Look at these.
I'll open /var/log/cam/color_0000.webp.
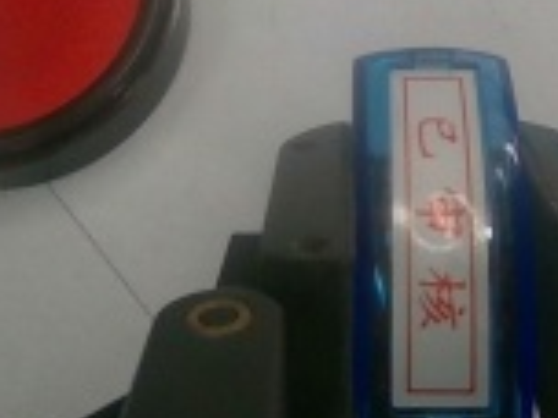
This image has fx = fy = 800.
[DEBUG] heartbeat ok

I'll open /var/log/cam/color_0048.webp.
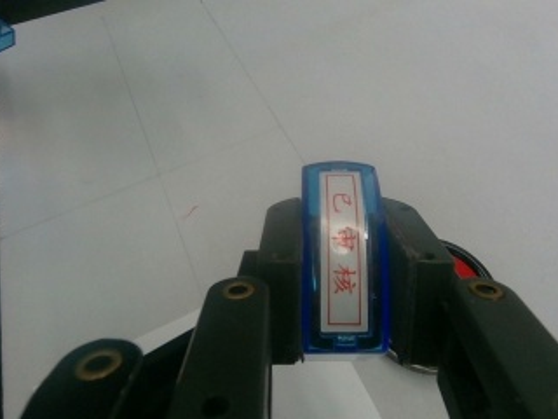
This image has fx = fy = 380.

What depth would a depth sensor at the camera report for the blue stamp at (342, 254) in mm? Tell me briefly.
Maybe 87 millimeters.

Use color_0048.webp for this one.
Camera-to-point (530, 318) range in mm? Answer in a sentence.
Its depth is about 60 millimeters.

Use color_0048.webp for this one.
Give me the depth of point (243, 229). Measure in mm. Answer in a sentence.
The depth is 235 millimeters.

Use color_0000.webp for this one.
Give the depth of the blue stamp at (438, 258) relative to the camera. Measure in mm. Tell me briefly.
88 millimeters, roughly.

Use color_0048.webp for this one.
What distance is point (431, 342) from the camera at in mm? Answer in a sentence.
I'd estimate 76 millimeters.

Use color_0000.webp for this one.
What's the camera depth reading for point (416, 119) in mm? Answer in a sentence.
The depth is 94 millimeters.

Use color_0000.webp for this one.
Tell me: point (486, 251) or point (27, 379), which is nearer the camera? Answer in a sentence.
It's point (486, 251).

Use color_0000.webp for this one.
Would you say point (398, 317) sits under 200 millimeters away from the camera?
yes

